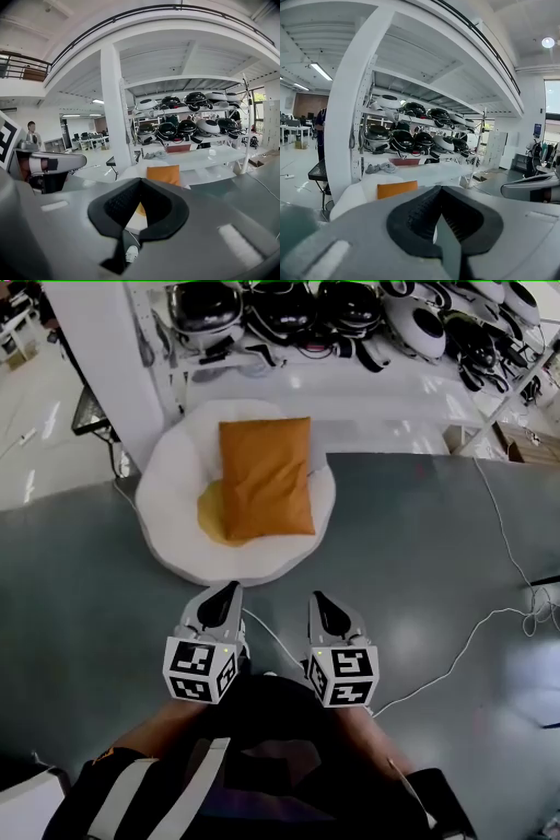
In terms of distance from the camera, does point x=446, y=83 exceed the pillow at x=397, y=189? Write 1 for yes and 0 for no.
1

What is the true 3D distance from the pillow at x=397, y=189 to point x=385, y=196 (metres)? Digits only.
0.12

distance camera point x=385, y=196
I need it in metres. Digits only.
0.79

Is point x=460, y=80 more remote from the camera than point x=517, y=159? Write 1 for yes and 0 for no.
0

